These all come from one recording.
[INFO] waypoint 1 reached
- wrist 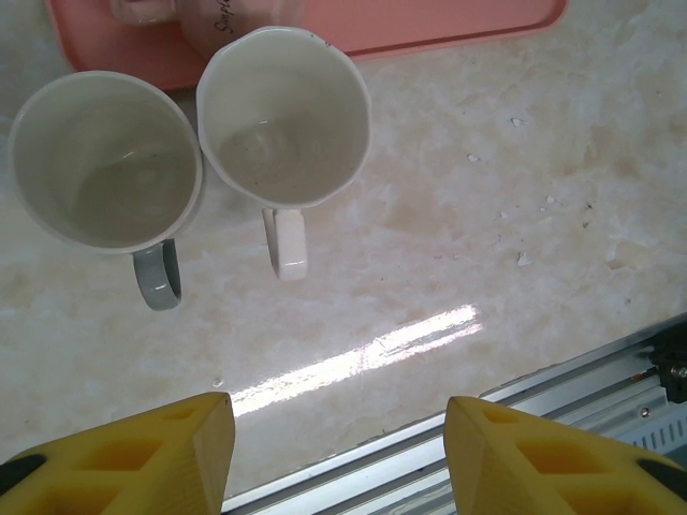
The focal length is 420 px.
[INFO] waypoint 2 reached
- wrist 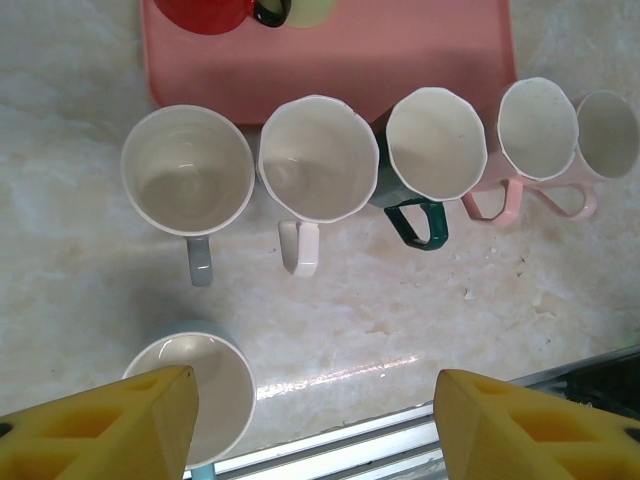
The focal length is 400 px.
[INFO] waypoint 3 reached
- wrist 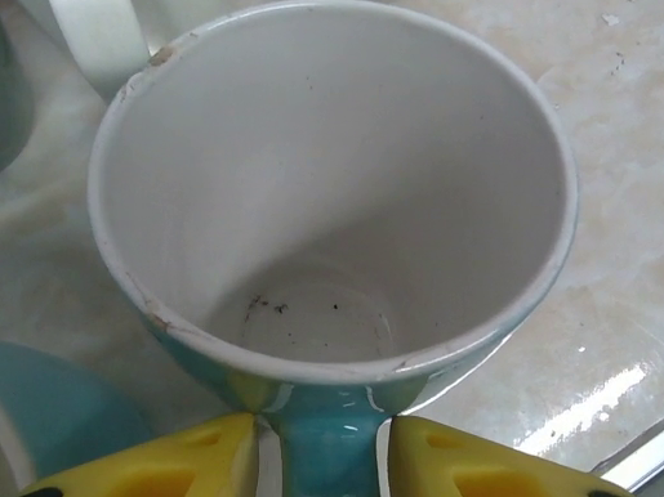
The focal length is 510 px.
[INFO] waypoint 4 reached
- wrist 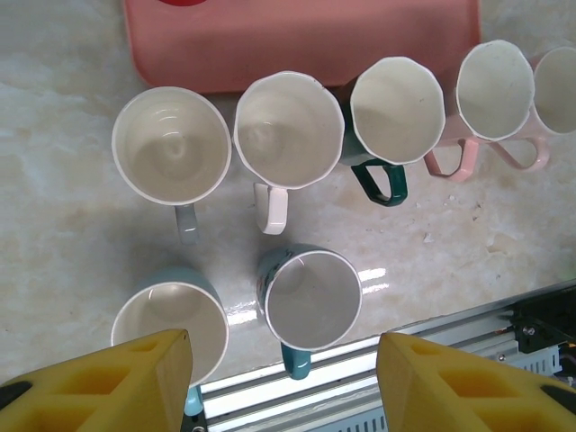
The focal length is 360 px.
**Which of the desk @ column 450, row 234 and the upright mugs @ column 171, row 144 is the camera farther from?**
the desk

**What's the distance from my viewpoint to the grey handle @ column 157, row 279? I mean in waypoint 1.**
0.210 m

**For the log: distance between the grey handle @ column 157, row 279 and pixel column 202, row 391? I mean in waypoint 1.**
0.127 m

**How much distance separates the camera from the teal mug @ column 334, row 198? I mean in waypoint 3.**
0.136 m

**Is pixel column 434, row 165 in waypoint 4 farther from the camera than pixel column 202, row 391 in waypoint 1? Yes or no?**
yes

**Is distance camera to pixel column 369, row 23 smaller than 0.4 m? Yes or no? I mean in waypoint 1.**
yes

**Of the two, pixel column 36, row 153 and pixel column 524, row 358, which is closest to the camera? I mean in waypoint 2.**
pixel column 36, row 153

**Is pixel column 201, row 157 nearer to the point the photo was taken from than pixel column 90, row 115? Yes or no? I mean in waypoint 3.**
yes

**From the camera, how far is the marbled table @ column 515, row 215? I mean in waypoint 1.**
0.355 m

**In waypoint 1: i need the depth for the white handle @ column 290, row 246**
0.211 m

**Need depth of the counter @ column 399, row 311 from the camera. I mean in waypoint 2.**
0.394 m

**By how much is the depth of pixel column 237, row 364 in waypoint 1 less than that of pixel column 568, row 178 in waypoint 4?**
0.164 m

